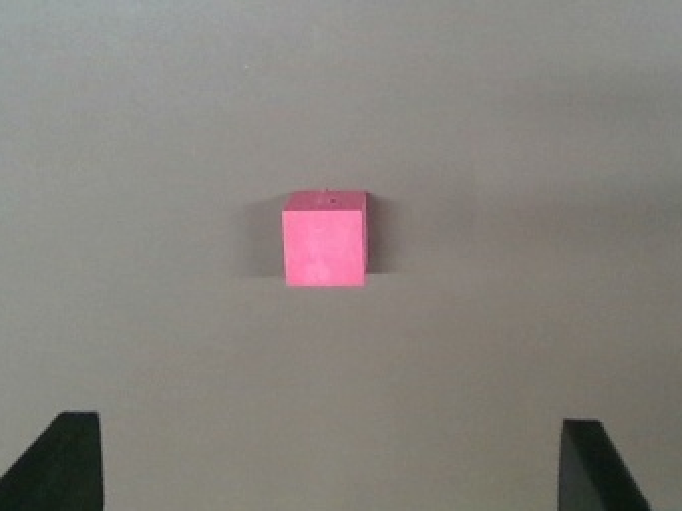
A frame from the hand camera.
Estimate how much forward motion is left before the fingertips draw level with the red-pink block at (322, 222). Measure in centimeters.
Roughly 41.1cm

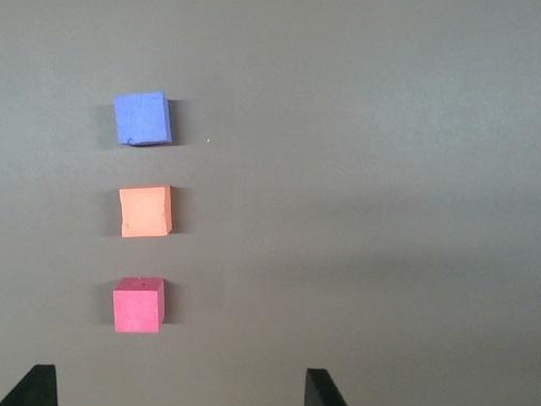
Estimate how much forward motion is left before the fingertips draw level with the red-pink block at (137, 296). Measure in centimeters.
Roughly 38.9cm

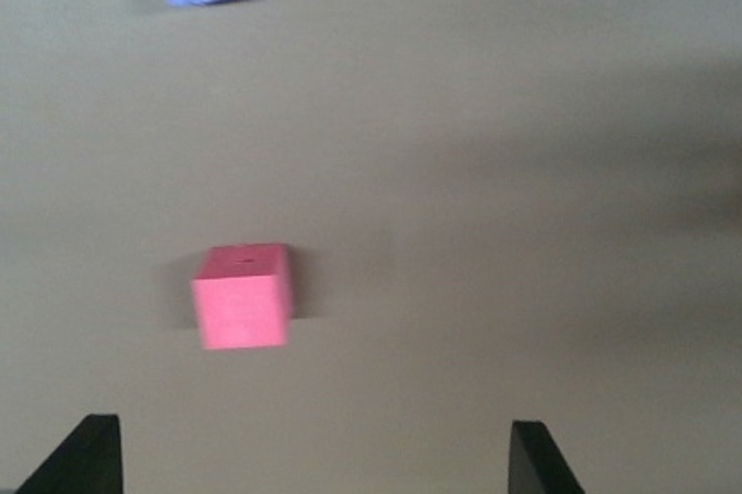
Estimate how much forward motion is left before the fingertips draw level with the red-pink block at (244, 281). Measure in centimeters.
Roughly 31.3cm

